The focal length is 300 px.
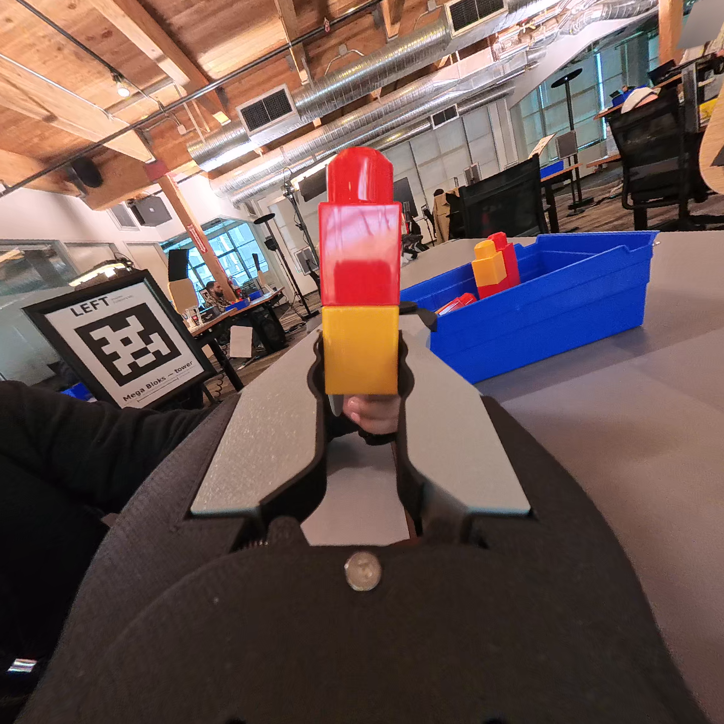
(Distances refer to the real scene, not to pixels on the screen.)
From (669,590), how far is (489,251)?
378 mm

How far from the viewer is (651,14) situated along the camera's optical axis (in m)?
4.42

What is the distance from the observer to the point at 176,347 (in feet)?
2.58

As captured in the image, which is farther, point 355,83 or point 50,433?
point 355,83

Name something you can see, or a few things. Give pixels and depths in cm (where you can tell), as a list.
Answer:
- red block (456, 303)
- blue bin (548, 313): 33.2 cm

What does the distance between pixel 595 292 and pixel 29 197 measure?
18.710 feet

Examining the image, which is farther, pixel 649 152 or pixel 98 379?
pixel 649 152

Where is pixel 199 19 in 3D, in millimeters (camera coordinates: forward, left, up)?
(2940, 1571, 3319)

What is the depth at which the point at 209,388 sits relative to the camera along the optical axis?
3.67m

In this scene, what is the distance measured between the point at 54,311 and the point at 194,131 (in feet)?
15.80

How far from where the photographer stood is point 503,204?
177.0 centimetres

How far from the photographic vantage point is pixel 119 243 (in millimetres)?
4638

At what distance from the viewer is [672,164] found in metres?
1.95

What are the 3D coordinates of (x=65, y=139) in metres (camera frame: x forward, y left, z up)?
(3.556, 3.476, 2.602)

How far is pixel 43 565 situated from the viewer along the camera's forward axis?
0.30 meters

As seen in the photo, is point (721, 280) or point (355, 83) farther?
point (355, 83)

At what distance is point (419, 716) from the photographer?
37 mm

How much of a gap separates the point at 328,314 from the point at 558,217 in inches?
243.98
